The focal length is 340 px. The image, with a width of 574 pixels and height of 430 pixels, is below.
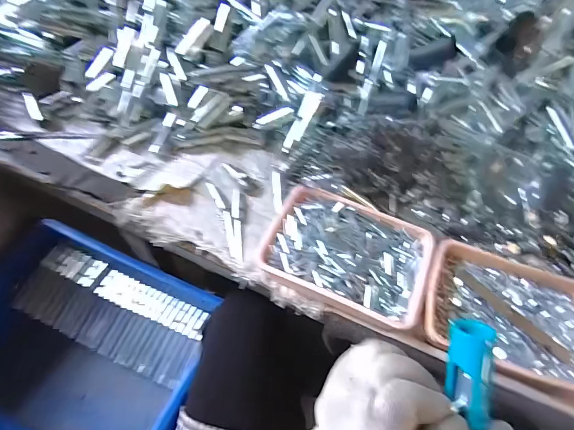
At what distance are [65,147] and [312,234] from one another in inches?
16.02

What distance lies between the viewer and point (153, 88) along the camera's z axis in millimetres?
569

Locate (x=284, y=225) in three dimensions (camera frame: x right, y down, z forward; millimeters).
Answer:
(-1, 13, 443)

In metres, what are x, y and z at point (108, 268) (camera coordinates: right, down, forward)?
(-0.336, 0.102, 0.685)

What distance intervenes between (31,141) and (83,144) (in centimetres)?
7.7

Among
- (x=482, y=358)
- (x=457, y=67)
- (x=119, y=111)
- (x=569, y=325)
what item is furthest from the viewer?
(x=119, y=111)

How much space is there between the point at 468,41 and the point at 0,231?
0.840 metres

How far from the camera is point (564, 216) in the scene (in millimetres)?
456

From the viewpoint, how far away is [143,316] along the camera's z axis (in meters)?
0.649

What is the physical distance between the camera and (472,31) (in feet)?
1.623

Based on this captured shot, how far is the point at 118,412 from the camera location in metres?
0.646

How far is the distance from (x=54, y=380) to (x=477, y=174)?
823 mm

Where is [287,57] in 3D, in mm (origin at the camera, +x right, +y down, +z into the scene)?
(2, -248, 540)

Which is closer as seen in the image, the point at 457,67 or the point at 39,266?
the point at 457,67

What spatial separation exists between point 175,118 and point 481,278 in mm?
504

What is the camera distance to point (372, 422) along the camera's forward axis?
20.4 centimetres

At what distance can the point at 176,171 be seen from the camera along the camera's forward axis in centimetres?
53.1

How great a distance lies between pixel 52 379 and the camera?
0.673 m

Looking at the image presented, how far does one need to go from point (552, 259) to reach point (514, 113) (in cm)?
20.9

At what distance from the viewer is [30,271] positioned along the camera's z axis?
0.689 m

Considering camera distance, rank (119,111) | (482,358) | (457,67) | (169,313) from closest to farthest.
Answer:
(482,358) < (457,67) < (119,111) < (169,313)

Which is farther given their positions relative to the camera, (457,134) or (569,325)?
(457,134)

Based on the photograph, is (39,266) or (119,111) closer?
(119,111)
